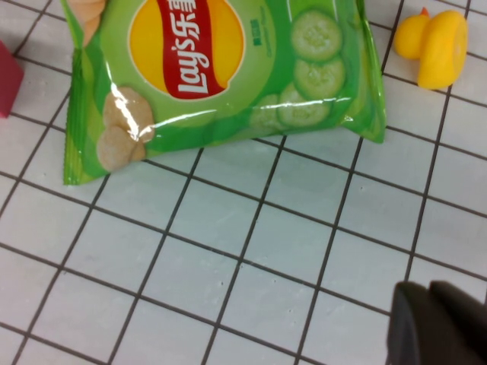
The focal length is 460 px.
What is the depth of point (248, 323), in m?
0.263
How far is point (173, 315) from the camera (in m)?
0.263
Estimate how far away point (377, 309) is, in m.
0.270
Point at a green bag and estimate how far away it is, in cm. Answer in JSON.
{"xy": [173, 75], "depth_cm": 25.7}
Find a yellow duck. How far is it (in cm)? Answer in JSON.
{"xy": [435, 41], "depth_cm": 29.7}
